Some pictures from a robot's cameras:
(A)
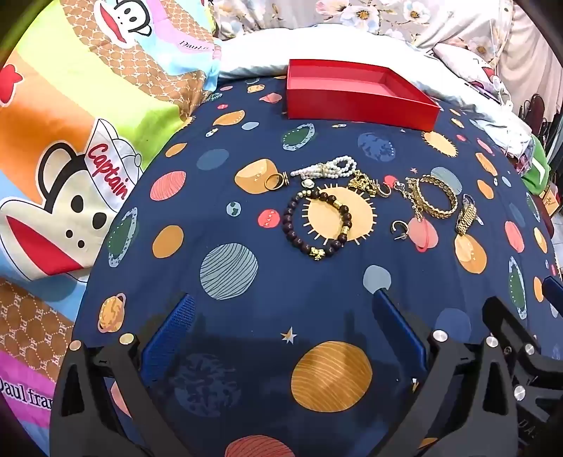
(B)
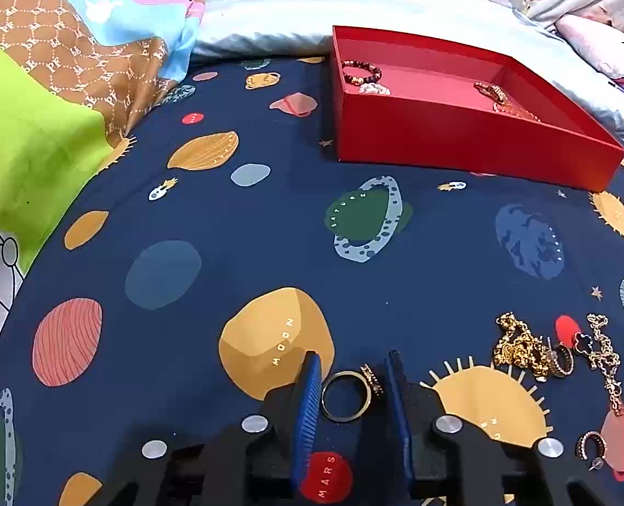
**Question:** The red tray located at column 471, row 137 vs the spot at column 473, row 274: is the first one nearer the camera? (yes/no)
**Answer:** no

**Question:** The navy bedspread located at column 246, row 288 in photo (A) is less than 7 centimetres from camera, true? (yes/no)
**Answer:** no

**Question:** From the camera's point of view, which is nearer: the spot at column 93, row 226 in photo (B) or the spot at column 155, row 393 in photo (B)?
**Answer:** the spot at column 155, row 393 in photo (B)

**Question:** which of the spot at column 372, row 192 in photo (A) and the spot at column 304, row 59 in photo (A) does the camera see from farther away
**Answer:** the spot at column 304, row 59 in photo (A)

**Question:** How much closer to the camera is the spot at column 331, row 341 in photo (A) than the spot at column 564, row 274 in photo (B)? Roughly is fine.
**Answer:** 3 centimetres

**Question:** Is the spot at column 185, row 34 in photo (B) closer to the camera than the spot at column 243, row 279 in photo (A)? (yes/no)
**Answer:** no

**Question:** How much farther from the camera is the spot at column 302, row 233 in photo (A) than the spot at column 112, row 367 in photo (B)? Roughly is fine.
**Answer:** 6 centimetres

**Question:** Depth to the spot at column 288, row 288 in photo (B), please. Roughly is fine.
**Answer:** 15 centimetres

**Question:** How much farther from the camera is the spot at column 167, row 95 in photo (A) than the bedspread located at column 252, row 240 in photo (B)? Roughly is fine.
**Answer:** 13 centimetres

